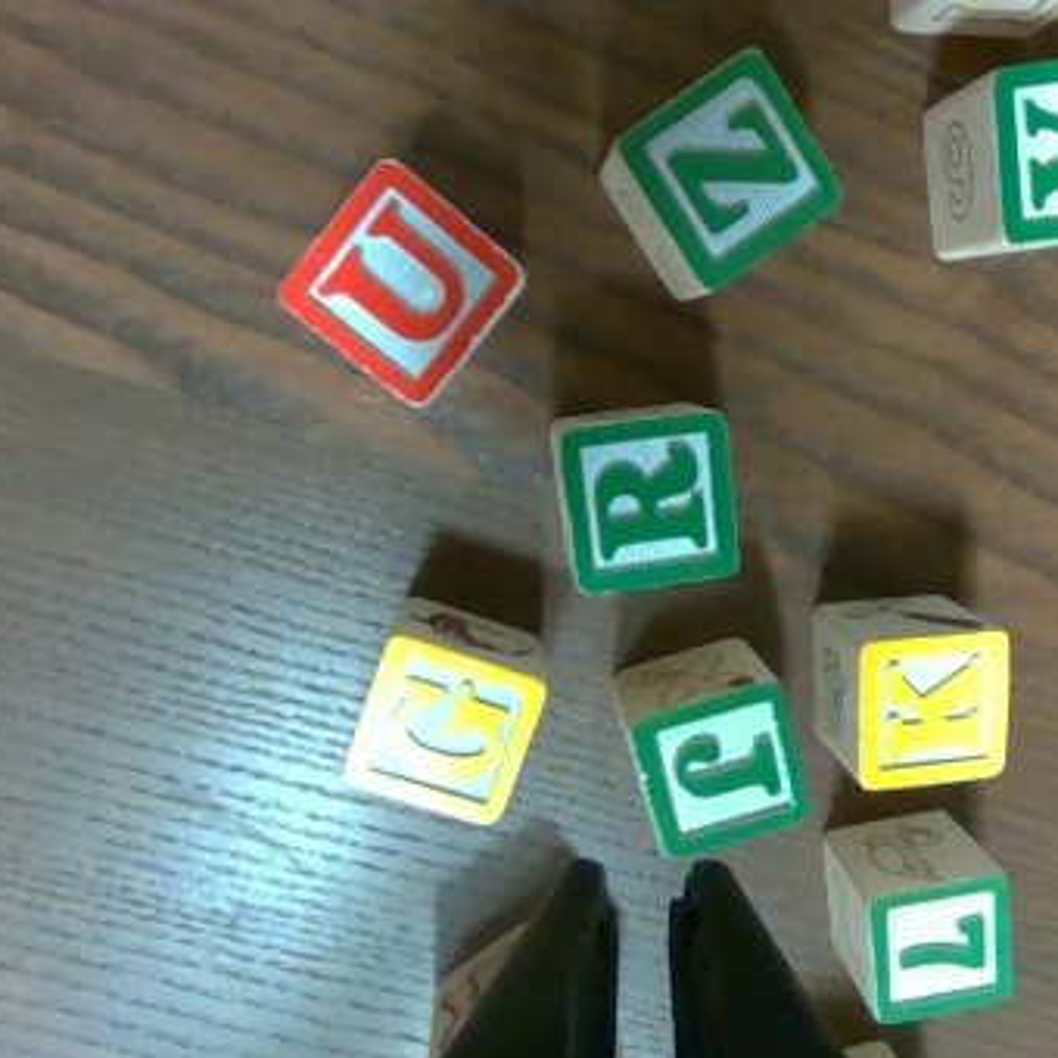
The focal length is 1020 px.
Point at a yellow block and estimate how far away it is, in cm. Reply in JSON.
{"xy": [452, 711], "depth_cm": 18.2}
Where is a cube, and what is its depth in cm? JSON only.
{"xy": [1040, 138], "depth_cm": 17.6}
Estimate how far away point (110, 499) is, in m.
0.196
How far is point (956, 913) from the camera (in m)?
0.204
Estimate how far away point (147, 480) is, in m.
0.196
